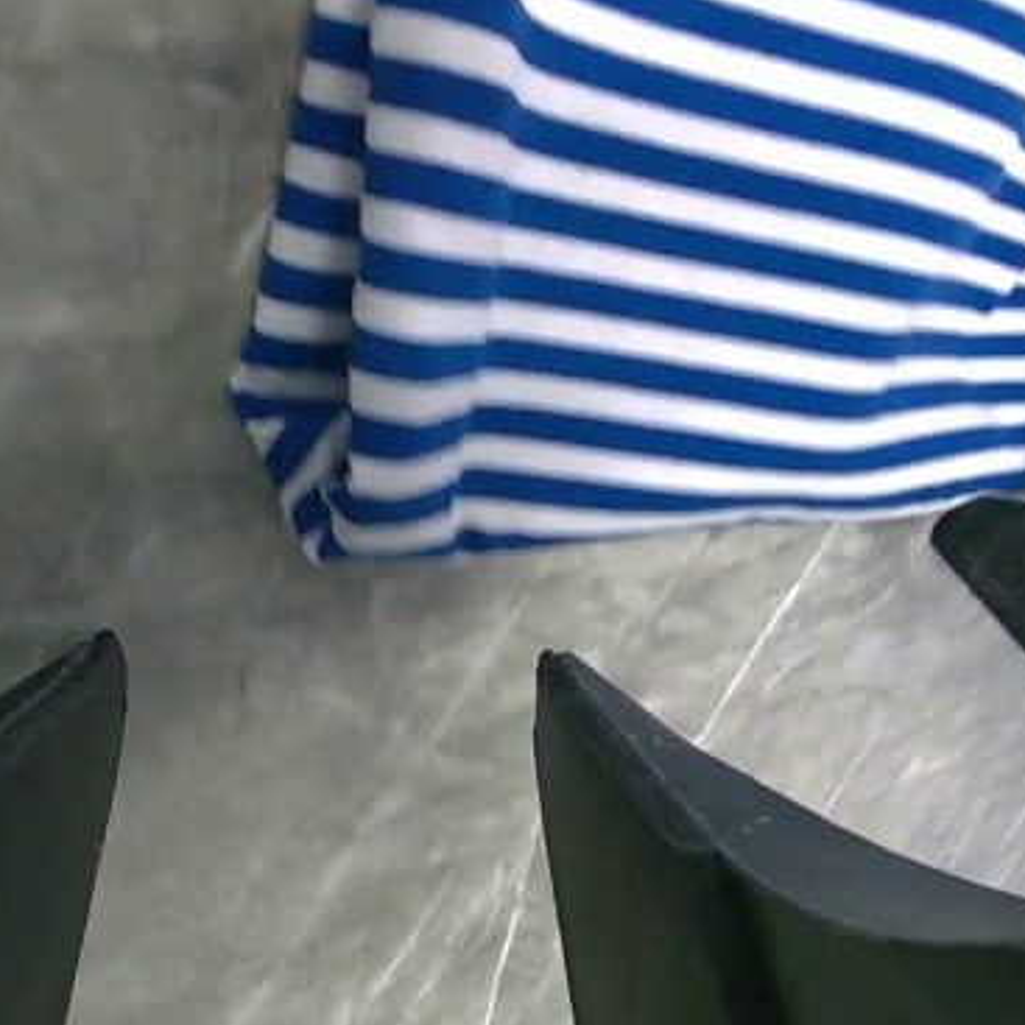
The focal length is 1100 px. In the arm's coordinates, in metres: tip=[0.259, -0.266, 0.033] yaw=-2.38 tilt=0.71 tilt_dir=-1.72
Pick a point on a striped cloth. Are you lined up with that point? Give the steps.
Striped cloth: pixel (694, 205)
Spot straight below the gripper: (254, 605)
Error right in the image ≈ 0.062 m
Error up in the image ≈ 0.056 m
Image right, in the arm's axes = (cos(yaw), sin(yaw)) = (cos(-2.38), sin(-2.38)) = (-0.724, -0.690)
Image up, in the arm's axes = (-sin(yaw), cos(yaw)) = (0.690, -0.724)
Move = error right × image right + error up × image up = 0.062 × (-0.724, -0.690) + 0.056 × (0.690, -0.724) = (-0.006, -0.083) m
Target = tip + move = (0.259, -0.266) + (-0.006, -0.083) = (0.253, -0.349) m
Length of the move = √((-0.006)² + (-0.083)²) = 0.083 m
Lined up (within 0.02 m)? 0.083 ≥ 0.02, so no
